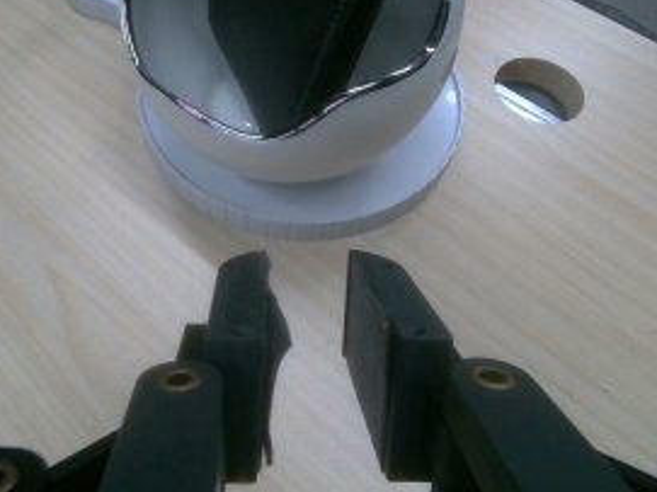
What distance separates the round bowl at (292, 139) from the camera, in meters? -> 0.185 meters
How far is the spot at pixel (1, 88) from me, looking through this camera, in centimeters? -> 26.8 centimeters
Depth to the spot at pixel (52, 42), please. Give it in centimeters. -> 28.8 centimeters
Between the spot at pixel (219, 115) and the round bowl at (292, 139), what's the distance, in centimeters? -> 8.2 centimeters
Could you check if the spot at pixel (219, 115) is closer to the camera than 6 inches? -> No
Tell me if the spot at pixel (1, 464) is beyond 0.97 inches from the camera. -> Yes
